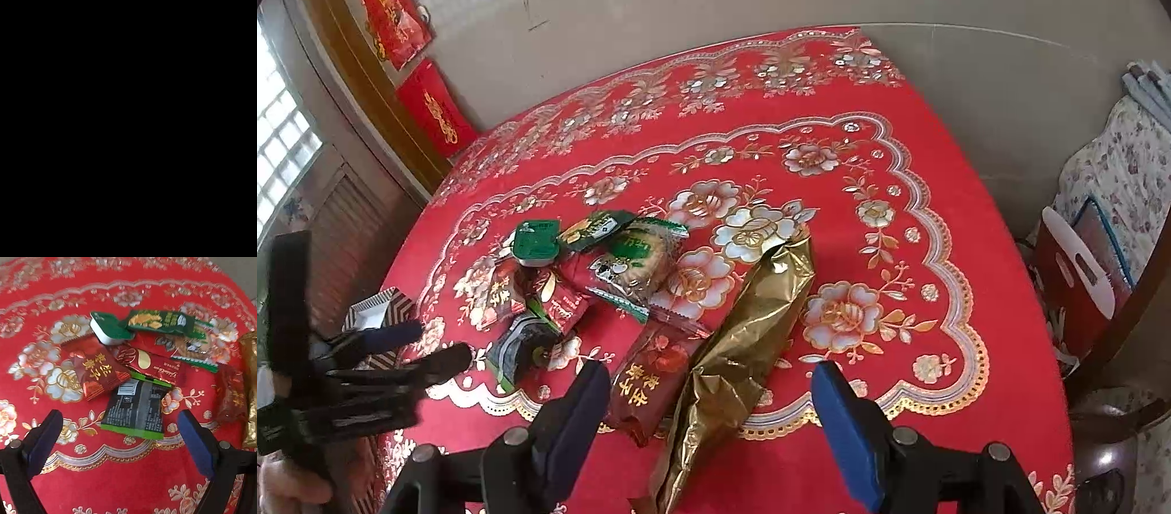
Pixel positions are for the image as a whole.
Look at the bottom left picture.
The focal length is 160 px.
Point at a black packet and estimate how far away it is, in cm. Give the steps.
Location: (136, 408)
Opposite edges: (108, 402), (161, 412)
Span in the image = √((161 − 108)² + (412 − 402)²) = 54 px
Actual span ≈ 5.4 cm
Depth = focal length × actual span / span in the image = 160 × 5.4 / 54 = 16.0 cm
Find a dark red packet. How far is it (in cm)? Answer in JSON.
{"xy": [98, 369], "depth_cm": 16.4}
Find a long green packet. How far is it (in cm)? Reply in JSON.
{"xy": [160, 322], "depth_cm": 18.7}
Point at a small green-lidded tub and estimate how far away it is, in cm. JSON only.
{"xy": [107, 328], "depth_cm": 18.0}
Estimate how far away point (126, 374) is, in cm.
16.8
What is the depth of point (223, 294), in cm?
27.7
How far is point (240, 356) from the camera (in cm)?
20.4
